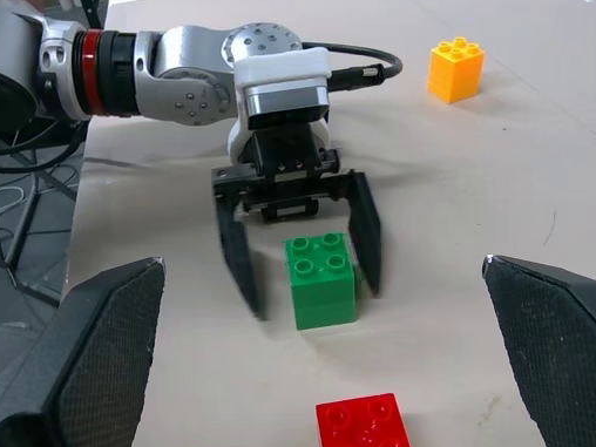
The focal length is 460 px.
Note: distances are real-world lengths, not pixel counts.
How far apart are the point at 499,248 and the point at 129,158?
28.2cm

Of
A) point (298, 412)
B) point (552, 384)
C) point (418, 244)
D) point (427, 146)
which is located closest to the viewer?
point (552, 384)

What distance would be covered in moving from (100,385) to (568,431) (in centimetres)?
7.3

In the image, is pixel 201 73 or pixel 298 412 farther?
pixel 201 73

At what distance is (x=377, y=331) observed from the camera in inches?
9.39

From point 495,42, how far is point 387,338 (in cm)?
36.8

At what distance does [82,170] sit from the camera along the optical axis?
1.213ft

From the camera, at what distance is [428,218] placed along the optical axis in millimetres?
293

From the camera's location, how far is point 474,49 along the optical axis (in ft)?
1.227

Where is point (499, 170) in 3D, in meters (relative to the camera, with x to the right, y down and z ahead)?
(0.138, -0.036, 0.323)

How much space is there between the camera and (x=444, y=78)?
387 mm

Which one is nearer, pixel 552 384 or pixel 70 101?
pixel 552 384

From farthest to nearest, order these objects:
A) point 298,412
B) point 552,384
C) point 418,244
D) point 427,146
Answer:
point 427,146 → point 418,244 → point 298,412 → point 552,384

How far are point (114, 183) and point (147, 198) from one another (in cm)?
3.8

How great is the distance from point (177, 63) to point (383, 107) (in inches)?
7.21

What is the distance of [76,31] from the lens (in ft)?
0.981

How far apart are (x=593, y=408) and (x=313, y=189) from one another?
0.743 ft

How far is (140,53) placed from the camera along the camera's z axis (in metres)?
0.296

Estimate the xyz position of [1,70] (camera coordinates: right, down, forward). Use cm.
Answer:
(-17.6, -9.1, 26.7)

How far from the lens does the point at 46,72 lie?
11.48 inches

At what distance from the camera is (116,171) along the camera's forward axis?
363mm

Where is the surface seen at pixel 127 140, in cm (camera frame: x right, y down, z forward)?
(-14.8, -7.2, 39.7)

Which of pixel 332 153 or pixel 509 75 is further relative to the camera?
pixel 509 75
